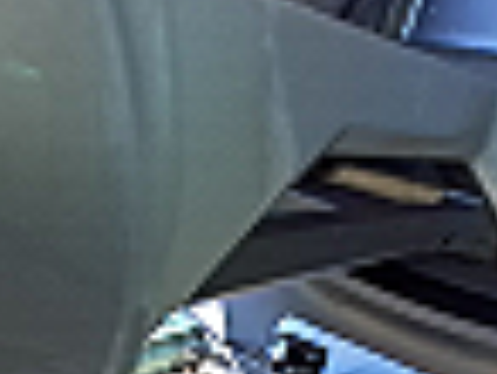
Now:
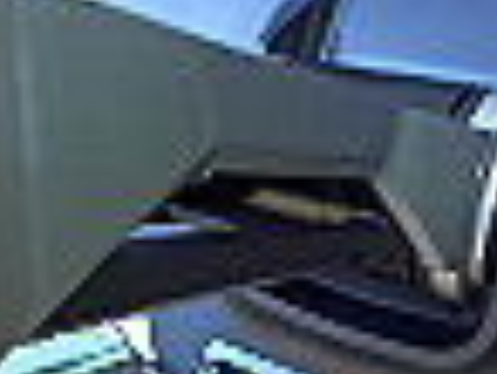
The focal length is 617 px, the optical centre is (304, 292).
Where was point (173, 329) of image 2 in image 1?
[249, 309]
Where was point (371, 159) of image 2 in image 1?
[471, 140]
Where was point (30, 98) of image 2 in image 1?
[197, 76]
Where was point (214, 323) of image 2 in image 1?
[292, 302]
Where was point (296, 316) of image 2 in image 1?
[374, 295]
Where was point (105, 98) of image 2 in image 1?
[256, 76]
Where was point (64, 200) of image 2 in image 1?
[216, 175]
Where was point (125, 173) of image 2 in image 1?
[267, 150]
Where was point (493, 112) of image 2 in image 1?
out of view
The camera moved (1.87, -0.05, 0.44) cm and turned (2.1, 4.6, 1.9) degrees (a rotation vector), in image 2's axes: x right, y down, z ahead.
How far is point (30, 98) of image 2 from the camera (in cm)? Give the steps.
In image 1: (197, 76)
Lens distortion: small
With the camera's turn undone = (197, 76) rotated by (-2.1, -4.6, -1.9) degrees = (140, 102)
Disparity in x = 140 - 30 = 110 px
Pixels from centre = 140 - 304 = -164 px
Depth = (focal length * move right - pixels from centre * move ahead) / disparity = (617 * 1.87 - (-164) * 0.44) / 110 = (1153.79 - (-72.16)) / 110 = 1225.95 / 110 = 11.1 cm
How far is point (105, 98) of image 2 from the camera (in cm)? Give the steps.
In image 1: (256, 76)
Lens distortion: small
With the camera's turn undone = (256, 76) rotated by (-2.1, -4.6, -1.9) degrees = (200, 102)
Disparity in x = 200 - 105 = 95 px
Pixels from centre = 200 - 304 = -104 px
Depth = (focal length * move right - pixels from centre * move ahead) / disparity = (617 * 1.87 - (-104) * 0.44) / 95 = (1153.79 - (-45.76)) / 95 = 1199.55 / 95 = 12.6 cm
